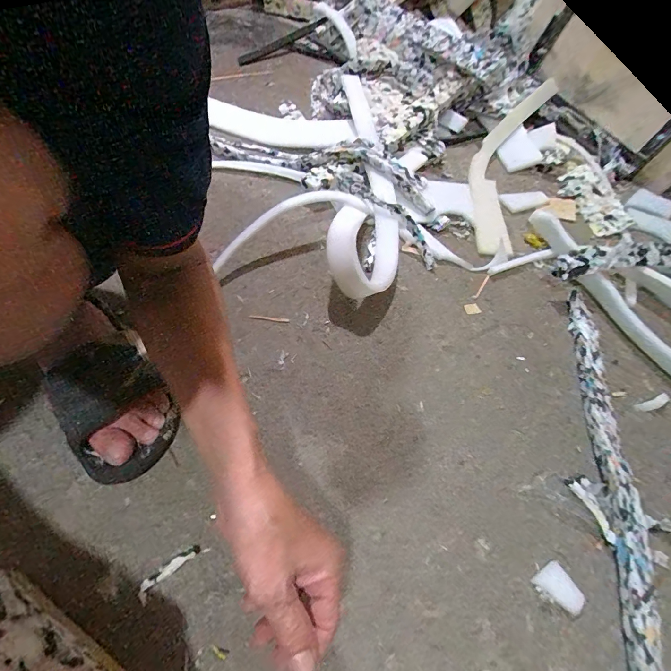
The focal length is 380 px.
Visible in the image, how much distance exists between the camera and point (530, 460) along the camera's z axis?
1.389 feet

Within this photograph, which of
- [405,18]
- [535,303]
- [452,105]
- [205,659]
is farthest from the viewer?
[405,18]

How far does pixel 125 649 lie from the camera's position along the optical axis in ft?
1.029

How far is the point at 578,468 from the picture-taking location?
416 mm

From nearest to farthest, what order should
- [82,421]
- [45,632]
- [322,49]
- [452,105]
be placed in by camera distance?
[45,632] → [82,421] → [452,105] → [322,49]

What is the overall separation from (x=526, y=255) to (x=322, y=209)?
350mm

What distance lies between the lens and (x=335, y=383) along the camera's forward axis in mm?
474

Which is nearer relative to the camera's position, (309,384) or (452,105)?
(309,384)

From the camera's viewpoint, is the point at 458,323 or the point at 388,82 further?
the point at 388,82

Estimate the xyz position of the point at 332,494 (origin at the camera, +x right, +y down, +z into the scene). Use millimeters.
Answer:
(-3, 168, 396)

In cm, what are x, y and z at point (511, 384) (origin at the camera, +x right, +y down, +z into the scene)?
(22.9, 6.4, 48.8)

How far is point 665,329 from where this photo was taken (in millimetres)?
585

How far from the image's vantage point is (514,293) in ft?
1.893

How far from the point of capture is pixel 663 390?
496 mm

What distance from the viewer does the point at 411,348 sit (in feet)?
1.678

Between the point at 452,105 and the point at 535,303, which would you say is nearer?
the point at 535,303

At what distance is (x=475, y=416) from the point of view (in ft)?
1.487

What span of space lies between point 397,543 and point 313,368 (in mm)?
219

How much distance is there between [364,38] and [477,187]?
56.4 cm

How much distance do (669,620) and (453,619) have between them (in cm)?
20.1

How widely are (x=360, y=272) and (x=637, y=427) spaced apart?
39.0 cm

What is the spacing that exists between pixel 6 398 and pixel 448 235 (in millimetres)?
657

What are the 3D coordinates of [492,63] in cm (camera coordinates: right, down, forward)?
(29.4, -50.8, 70.2)
